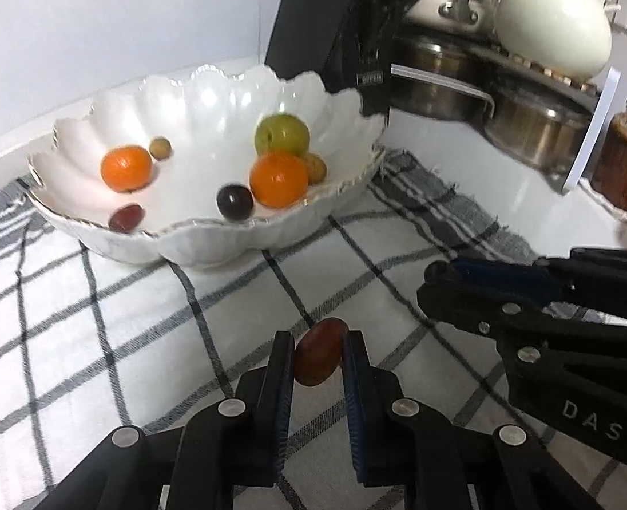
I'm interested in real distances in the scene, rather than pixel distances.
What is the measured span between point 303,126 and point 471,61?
27.9 cm

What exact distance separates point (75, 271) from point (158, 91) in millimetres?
216

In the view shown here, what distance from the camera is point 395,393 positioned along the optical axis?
0.085m

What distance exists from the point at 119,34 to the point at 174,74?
0.316ft

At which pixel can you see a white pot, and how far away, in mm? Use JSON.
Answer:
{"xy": [551, 29], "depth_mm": 252}

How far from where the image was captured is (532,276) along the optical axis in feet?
0.434

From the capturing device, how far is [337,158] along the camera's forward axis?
0.289m

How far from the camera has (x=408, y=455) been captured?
0.213 ft

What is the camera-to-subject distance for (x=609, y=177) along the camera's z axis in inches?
13.11

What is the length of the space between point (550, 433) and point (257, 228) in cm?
20.5

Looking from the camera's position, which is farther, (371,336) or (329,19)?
(329,19)

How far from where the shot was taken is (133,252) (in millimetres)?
177

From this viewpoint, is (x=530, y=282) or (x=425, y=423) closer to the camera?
(x=425, y=423)

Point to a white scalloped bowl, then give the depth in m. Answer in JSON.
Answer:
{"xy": [207, 103], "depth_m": 0.347}

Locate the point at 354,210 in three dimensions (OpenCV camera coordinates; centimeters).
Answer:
(3.4, -3.6, 28.3)

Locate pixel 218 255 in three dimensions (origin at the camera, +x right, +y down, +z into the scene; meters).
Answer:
(-0.052, 0.000, 0.189)

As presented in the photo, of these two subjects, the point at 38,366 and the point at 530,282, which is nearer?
the point at 530,282

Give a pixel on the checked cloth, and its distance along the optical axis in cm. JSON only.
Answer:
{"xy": [36, 332], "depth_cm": 17.6}

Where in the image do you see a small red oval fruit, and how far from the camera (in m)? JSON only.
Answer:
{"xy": [317, 351], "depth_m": 0.121}

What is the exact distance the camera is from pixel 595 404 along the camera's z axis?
0.061m

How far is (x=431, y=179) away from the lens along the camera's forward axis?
1.073ft
